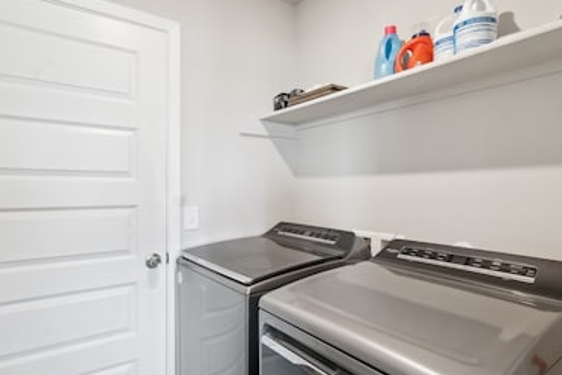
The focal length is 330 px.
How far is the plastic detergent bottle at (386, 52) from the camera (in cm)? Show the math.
Edges: (393, 24), (378, 79)
Actual size ≈ 25.6 cm
Apparent size = sqrt((393 - 378)^2 + (79 - 24)^2) = 57 px
Depth = focal length * actual size / apparent size = 330 * 25.6 / 57 = 148.2 cm
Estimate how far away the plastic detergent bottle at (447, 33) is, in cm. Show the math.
Edges: (455, 6), (446, 58)
Actual size ≈ 19.2 cm
Apparent size = sqrt((455 - 446)^2 + (58 - 6)^2) = 53 px
Depth = focal length * actual size / apparent size = 330 * 19.2 / 53 = 119.5 cm
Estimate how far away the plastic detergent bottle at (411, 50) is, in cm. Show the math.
Edges: (427, 28), (395, 72)
Actual size ≈ 22.1 cm
Apparent size = sqrt((427 - 395)^2 + (72 - 28)^2) = 54 px
Depth = focal length * actual size / apparent size = 330 * 22.1 / 54 = 135.1 cm
